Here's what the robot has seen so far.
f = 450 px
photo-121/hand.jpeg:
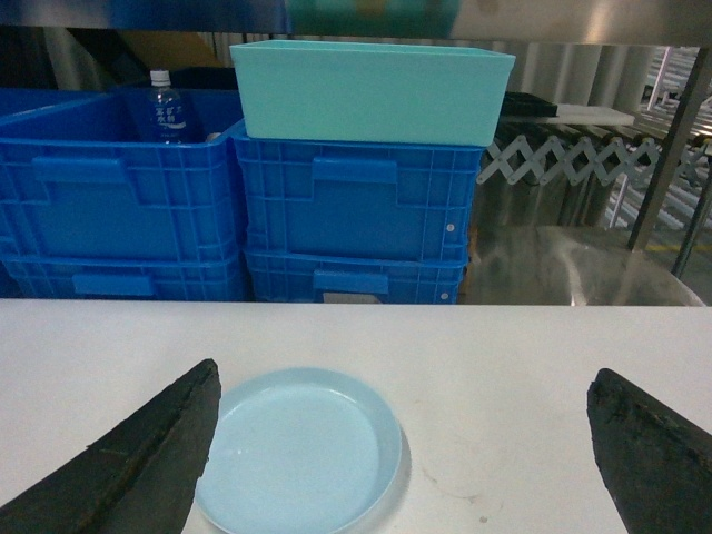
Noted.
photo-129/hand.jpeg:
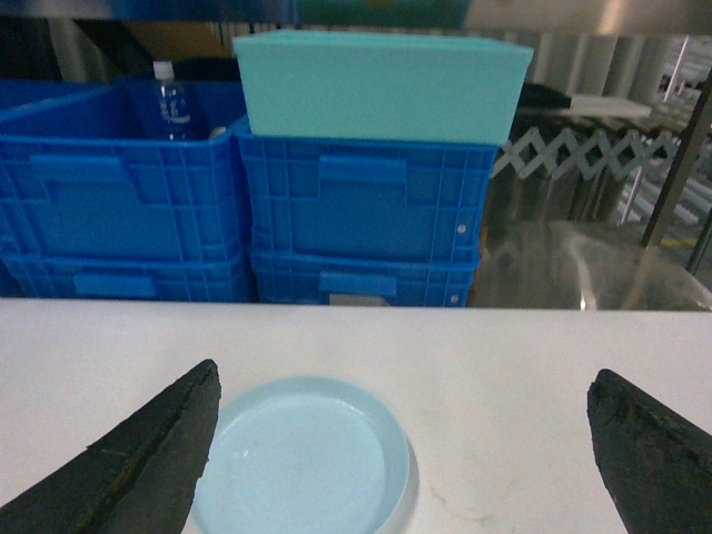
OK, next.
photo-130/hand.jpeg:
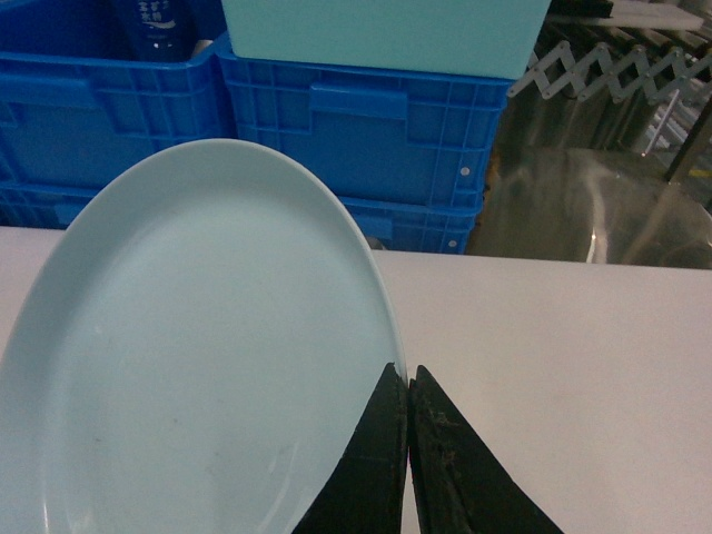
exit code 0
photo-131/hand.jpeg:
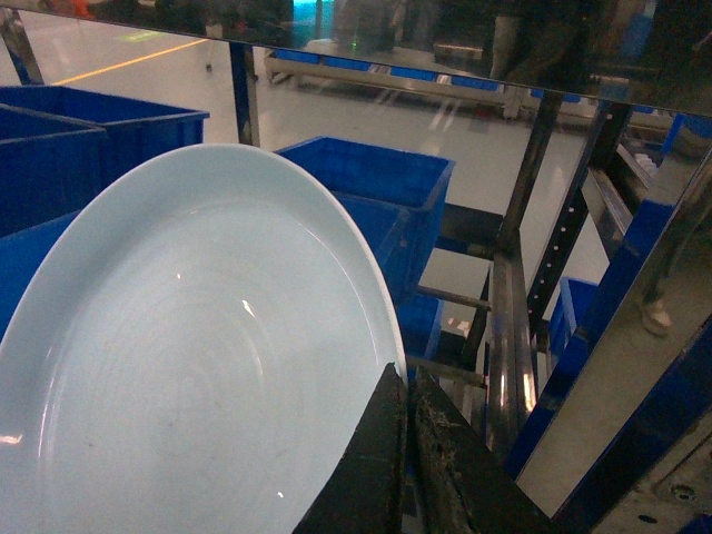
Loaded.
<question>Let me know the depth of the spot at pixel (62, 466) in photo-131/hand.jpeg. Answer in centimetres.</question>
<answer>It's roughly 15.7 cm from the lens.</answer>
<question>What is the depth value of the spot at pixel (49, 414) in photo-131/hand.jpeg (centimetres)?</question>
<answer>Its depth is about 16.7 cm.</answer>
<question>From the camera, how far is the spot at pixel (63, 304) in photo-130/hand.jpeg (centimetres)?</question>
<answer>Somewhere near 17.8 cm.</answer>
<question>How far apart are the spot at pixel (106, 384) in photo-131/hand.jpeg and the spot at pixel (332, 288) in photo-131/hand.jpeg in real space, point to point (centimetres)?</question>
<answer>Roughly 10.0 cm.</answer>
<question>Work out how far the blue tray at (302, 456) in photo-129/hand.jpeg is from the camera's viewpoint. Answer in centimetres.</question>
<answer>Approximately 38.5 cm.</answer>
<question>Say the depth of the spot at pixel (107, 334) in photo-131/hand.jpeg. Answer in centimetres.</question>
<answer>The depth is 17.0 cm.</answer>
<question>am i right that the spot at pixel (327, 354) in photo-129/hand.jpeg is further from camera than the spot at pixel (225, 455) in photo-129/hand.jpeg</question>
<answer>Yep.</answer>
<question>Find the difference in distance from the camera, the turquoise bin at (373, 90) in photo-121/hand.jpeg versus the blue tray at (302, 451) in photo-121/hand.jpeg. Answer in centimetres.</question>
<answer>11.1 cm behind.</answer>
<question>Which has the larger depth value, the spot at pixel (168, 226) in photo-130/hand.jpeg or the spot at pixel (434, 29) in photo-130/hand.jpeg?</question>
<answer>Probably the spot at pixel (434, 29) in photo-130/hand.jpeg.</answer>
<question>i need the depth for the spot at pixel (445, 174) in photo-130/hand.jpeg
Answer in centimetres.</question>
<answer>Its depth is about 52.6 cm.</answer>
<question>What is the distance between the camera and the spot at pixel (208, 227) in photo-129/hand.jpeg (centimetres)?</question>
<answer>I'd say 54.6 cm.</answer>
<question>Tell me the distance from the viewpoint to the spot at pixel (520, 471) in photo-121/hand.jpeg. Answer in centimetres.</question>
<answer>I'd estimate 38.1 cm.</answer>
